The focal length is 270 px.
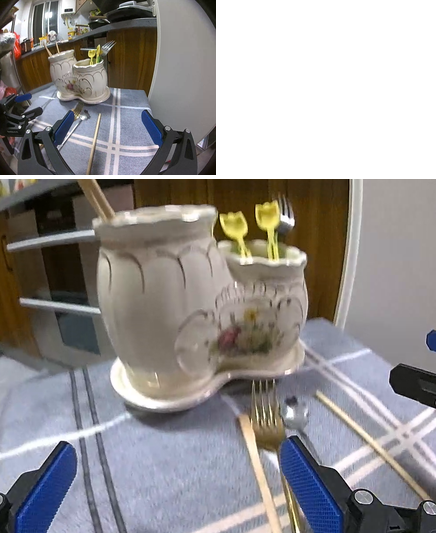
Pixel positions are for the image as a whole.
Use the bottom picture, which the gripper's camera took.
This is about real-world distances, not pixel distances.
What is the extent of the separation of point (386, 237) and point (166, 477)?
1.254ft

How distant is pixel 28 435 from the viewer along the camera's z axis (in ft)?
0.595

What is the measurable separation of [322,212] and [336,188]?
0.178 ft

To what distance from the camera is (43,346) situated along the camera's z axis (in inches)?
36.85

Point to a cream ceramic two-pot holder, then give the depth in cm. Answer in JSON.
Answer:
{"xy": [202, 307], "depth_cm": 16.7}

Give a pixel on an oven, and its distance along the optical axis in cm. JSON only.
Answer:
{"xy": [55, 289], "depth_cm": 73.7}

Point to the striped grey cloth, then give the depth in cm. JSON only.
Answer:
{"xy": [135, 496], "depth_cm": 15.2}

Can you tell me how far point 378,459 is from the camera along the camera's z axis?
0.589 feet

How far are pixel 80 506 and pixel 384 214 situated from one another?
17.63 inches

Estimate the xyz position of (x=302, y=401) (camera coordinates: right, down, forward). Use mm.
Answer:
(78, 41, 238)

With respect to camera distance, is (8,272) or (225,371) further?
(8,272)

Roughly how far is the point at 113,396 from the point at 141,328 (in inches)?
3.86

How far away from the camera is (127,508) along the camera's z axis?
144 millimetres

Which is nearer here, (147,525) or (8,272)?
(147,525)

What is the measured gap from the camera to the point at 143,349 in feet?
0.571

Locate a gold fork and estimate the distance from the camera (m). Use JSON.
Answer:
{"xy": [268, 426], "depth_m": 0.209}

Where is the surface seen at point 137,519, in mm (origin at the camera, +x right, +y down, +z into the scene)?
(-46, 100, 139)

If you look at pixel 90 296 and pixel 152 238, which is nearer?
pixel 152 238

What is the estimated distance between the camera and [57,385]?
237 mm

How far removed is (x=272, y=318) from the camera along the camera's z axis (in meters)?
0.201

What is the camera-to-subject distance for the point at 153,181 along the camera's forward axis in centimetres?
47.1
